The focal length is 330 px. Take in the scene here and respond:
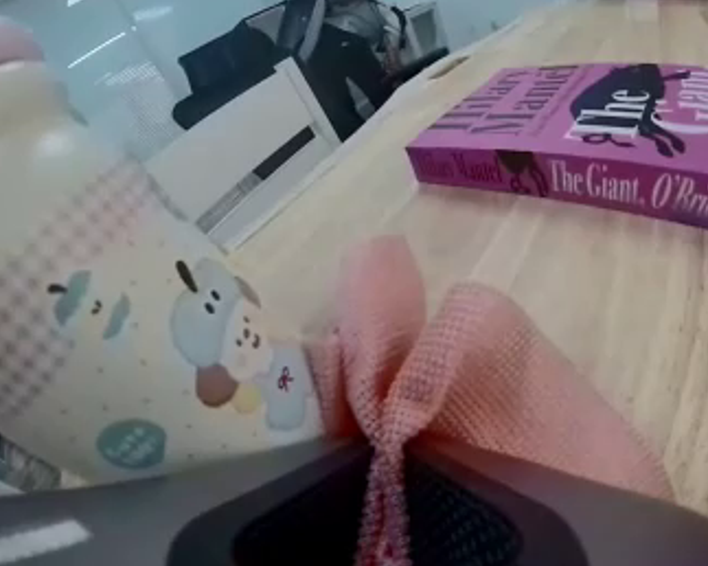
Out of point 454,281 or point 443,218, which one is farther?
point 443,218

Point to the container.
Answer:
(33, 279)

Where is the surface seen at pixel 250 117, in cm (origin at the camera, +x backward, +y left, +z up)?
(-45.9, 15.9, 24.7)

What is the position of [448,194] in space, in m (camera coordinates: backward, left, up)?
(-0.215, -0.064, 0.061)

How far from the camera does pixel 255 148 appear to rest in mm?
471

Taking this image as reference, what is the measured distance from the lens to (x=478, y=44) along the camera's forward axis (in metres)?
0.52

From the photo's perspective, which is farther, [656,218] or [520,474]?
[656,218]

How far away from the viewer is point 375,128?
1.254 ft

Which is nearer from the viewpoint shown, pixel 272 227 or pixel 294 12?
pixel 272 227

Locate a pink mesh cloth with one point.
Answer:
(452, 365)

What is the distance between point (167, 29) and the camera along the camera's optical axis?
6.512ft

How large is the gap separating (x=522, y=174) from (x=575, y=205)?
0.04 meters

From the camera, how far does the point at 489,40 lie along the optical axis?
512 mm

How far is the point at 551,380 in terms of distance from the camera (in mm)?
100

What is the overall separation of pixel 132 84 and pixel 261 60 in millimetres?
1794

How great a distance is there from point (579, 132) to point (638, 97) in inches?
2.45

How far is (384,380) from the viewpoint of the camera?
10.7 cm

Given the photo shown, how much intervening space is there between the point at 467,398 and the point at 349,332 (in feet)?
0.15

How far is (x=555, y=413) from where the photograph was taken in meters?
0.10
